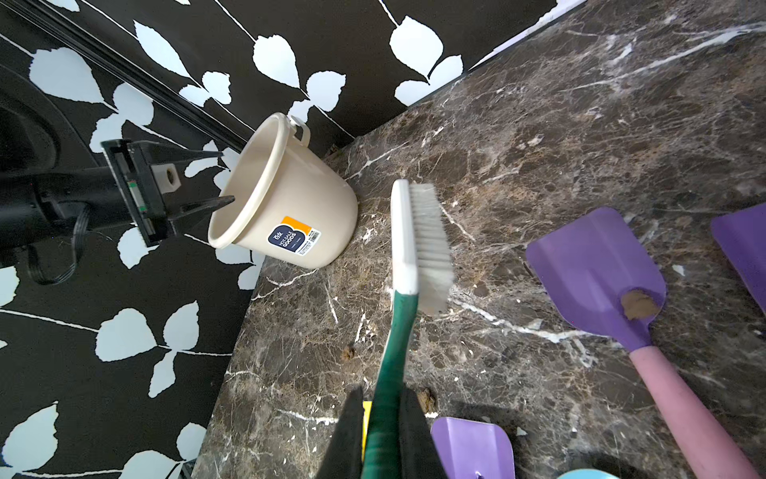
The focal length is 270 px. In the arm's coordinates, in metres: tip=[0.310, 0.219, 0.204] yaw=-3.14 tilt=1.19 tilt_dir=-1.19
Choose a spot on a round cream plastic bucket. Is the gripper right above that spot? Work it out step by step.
Round cream plastic bucket: pixel (291, 213)
Where the gripper would land: (542, 420)
Gap right in the image ≈ -0.222 m
Gap up in the image ≈ 0.233 m
Image right, in the arm's axes = (cos(yaw), sin(yaw)) = (cos(-3.14), sin(-3.14)) = (-1.000, -0.002)
Image up, in the arm's axes = (-sin(yaw), cos(yaw)) = (0.002, -1.000)
Move = gap right × image right + gap up × image up = -0.222 × (-1.000, -0.002) + 0.233 × (0.002, -1.000) = (0.222, -0.233) m
Goal = tip + move = (0.310, 0.219) + (0.222, -0.233) = (0.532, -0.014) m
Length of the move = √(0.222² + (-0.233)²) = 0.322 m
Lined up (within 0.02 m)? 0.322 ≥ 0.02, so no
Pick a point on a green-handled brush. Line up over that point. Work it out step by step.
Green-handled brush: pixel (424, 276)
Where the gripper would land: (542, 420)
Gap right in the image ≈ 0.011 m (measured in the arm's xy plane; from this camera angle, the point appears left of the landing spot)
Gap up in the image ≈ 0.048 m
Image right, in the arm's axes = (cos(yaw), sin(yaw)) = (cos(-3.14), sin(-3.14)) = (-1.000, -0.002)
Image up, in the arm's axes = (-sin(yaw), cos(yaw)) = (0.002, -1.000)
Move = gap right × image right + gap up × image up = 0.011 × (-1.000, -0.002) + 0.048 × (0.002, -1.000) = (-0.011, -0.048) m
Goal = tip + move = (0.310, 0.219) + (-0.011, -0.048) = (0.299, 0.171) m
Length of the move = √((-0.011)² + (-0.048)²) = 0.049 m
Lined up to begin with (within 0.02 m)? 0.049 ≥ 0.02, so no
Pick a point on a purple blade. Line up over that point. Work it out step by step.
Purple blade: pixel (589, 260)
Where the gripper would land: (542, 420)
Gap right in the image ≈ 0.070 m
Gap up in the image ≈ 0.104 m
Image right, in the arm's axes = (cos(yaw), sin(yaw)) = (cos(-3.14), sin(-3.14)) = (-1.000, -0.002)
Image up, in the arm's axes = (-sin(yaw), cos(yaw)) = (0.002, -1.000)
Move = gap right × image right + gap up × image up = 0.070 × (-1.000, -0.002) + 0.104 × (0.002, -1.000) = (-0.070, -0.104) m
Goal = tip + move = (0.310, 0.219) + (-0.070, -0.104) = (0.240, 0.115) m
Length of the move = √((-0.070)² + (-0.104)²) = 0.125 m
Lined up to begin with (within 0.02 m)? 0.125 ≥ 0.02, so no
